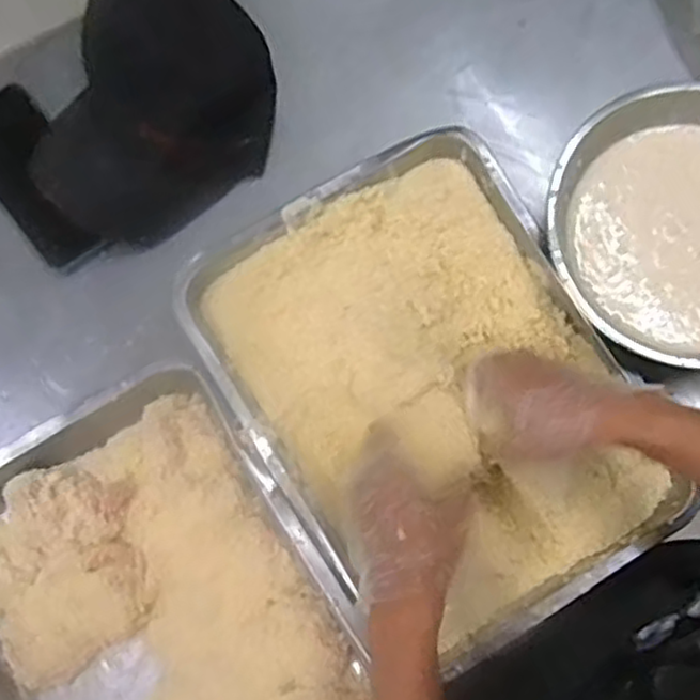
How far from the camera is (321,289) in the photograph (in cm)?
65.3

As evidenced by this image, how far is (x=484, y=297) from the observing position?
0.648 meters

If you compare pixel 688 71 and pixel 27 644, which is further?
pixel 688 71

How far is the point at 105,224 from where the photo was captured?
0.705 metres

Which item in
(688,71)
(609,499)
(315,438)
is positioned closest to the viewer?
(609,499)

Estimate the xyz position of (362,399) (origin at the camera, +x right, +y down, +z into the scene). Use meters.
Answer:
(0.012, 0.040, 0.615)

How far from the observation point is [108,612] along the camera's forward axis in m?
0.617

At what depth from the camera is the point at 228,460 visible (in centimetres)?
64.1

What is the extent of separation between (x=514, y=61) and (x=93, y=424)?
1.600 ft

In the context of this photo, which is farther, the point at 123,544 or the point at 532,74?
the point at 532,74

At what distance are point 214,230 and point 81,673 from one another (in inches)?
14.85

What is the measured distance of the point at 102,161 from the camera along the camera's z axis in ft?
2.274

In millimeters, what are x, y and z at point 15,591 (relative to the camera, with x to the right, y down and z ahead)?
(-259, 191, 630)

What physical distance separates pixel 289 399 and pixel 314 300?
8.4 cm

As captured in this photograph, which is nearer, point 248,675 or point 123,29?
point 248,675

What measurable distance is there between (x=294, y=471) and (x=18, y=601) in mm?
239

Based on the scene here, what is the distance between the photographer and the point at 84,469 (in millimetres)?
643

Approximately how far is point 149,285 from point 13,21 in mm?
1667

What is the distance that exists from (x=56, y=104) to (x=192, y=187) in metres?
0.168

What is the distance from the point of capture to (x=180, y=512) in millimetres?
633

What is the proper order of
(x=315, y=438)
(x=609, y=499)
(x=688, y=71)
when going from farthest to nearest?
(x=688, y=71) > (x=315, y=438) > (x=609, y=499)

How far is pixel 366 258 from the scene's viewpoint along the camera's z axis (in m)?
0.659

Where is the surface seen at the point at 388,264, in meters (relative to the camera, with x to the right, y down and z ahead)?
(0.034, -0.070, 0.657)
